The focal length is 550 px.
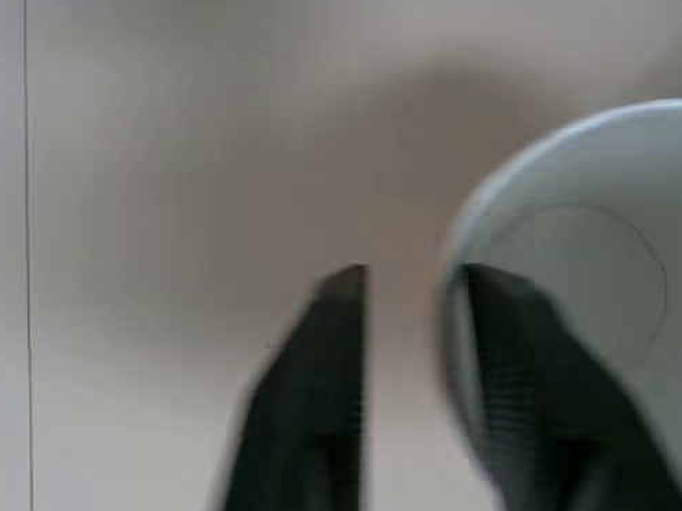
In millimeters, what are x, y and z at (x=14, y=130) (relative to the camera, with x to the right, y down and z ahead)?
(-123, -47, 205)

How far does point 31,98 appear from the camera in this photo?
0.664 ft

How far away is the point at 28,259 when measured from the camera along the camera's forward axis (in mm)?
207

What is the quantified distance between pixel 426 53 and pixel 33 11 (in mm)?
145

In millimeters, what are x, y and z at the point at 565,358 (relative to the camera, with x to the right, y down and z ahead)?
(29, 13, 69)

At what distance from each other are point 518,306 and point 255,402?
39mm

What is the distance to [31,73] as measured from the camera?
0.201m

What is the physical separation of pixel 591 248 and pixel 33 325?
0.195 m

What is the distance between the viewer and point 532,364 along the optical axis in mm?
68

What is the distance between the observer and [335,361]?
0.231ft

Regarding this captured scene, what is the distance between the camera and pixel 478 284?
0.085 m

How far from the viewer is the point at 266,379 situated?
6.9 centimetres

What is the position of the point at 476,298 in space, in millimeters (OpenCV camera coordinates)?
(21, 7, 86)

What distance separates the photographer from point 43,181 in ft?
0.668

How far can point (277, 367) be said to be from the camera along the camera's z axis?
0.231 ft
